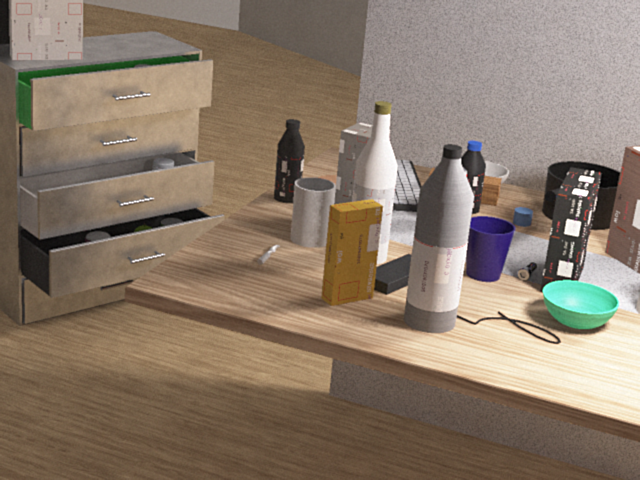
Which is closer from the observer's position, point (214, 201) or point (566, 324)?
point (566, 324)

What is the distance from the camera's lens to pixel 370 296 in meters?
2.029

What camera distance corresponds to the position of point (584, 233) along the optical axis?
2.071 m

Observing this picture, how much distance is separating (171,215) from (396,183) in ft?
4.806

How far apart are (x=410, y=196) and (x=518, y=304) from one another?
1.624ft

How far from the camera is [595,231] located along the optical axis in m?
2.430

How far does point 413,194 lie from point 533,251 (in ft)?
1.068

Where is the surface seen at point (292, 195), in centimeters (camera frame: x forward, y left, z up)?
(242.5, 5.7, 9.3)

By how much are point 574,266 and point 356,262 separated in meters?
0.405

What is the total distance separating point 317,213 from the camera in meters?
2.196

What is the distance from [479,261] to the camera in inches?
83.54

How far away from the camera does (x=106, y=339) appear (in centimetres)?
348.3

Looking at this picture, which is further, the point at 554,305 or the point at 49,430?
the point at 49,430

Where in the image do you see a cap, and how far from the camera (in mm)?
[522,216], 2412 mm

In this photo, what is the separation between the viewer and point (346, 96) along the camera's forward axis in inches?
245.31

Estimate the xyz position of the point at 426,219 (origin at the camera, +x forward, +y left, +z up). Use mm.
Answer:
(1864, -171, 33)

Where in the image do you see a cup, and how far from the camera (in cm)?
(487,247), 210.3 cm

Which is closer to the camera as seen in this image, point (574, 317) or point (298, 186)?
point (574, 317)

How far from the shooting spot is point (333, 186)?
2.224 metres
